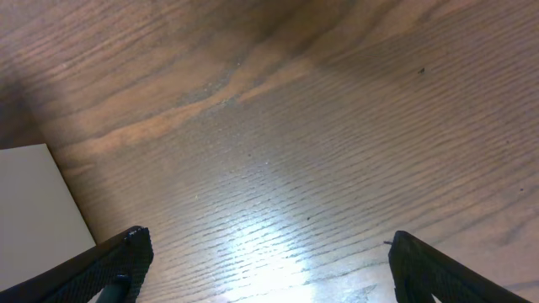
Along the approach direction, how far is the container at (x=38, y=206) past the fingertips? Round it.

10cm

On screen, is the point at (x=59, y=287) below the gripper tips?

yes

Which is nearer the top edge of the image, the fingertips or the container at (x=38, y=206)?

the container at (x=38, y=206)

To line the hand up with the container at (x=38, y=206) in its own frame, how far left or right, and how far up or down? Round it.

18cm left / 6cm down

